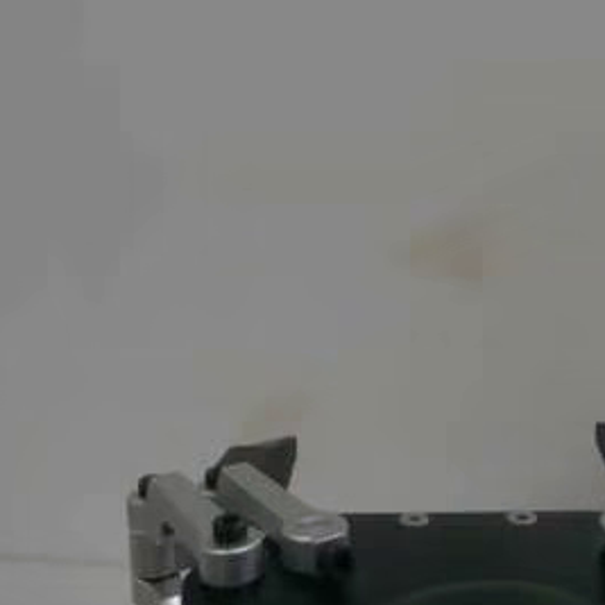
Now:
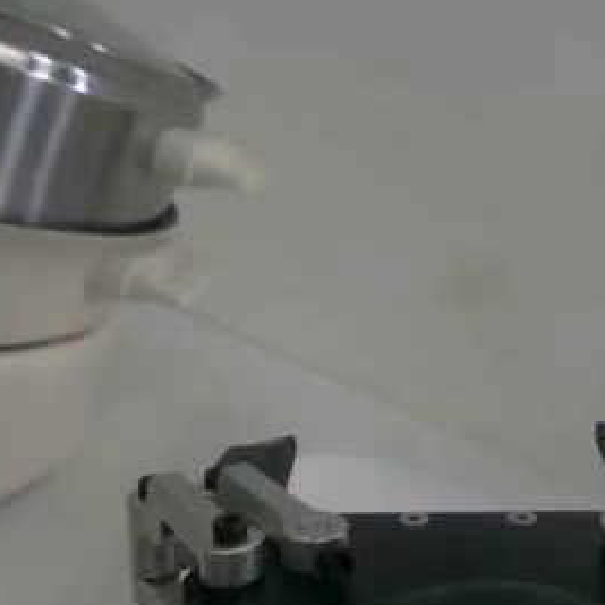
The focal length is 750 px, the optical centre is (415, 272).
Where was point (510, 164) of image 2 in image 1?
[273, 300]
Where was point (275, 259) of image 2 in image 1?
[72, 473]
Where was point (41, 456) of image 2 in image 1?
out of view
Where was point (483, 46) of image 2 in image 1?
[207, 199]
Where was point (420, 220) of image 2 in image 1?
[204, 384]
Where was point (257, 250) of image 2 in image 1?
[50, 470]
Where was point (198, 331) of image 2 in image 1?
[8, 578]
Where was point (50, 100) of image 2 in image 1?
out of view
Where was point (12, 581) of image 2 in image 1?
out of view
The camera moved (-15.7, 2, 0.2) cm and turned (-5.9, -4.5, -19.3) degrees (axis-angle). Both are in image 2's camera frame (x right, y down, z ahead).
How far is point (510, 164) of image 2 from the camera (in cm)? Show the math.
In image 1: (273, 300)
Lens distortion: small
Without the rotation = (273, 300) rotated by (5.9, 4.5, 19.3) degrees = (343, 186)
Shift in x = 343 - 510 = -167 px
Pixels from centre = 343 - 415 = -72 px
Depth = (focal length * move right - pixels from centre * move ahead) / shift = (750 * (-15.7) - (-72) * 0.2) / (-167) = (-11775 - (-14.4)) / (-167) = -11760.6 / (-167) = 70.4 cm
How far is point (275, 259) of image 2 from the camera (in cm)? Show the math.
In image 1: (72, 473)
Lens distortion: small
Without the rotation = (72, 473) rotated by (5.9, 4.5, 19.3) degrees = (112, 280)
Shift in x = 112 - 275 = -163 px
Pixels from centre = 112 - 415 = -303 px
Depth = (focal length * move right - pixels from centre * move ahead) / shift = (750 * (-15.7) - (-303) * 0.2) / (-163) = (-11775 - (-60.6)) / (-163) = -11714.4 / (-163) = 71.9 cm
